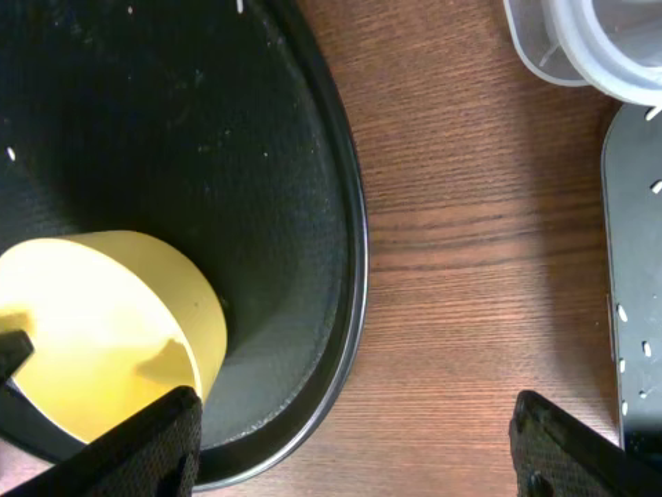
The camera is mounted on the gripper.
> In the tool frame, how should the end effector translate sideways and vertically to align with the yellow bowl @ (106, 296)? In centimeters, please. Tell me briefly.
Move the gripper 13.4 centimeters left and 5.3 centimeters down.
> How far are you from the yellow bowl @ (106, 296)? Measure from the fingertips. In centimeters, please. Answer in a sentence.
The yellow bowl @ (106, 296) is located 19.8 centimeters from the end effector's fingertips.
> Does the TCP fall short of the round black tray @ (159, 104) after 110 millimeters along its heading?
yes
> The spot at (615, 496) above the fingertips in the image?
No.
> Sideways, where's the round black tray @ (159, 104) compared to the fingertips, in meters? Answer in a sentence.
Lining my fingers up with the round black tray @ (159, 104) takes a sideways move of 0.089 meters left.
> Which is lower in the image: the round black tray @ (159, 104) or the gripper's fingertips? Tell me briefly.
In the image, the gripper's fingertips appear lower than the round black tray @ (159, 104).
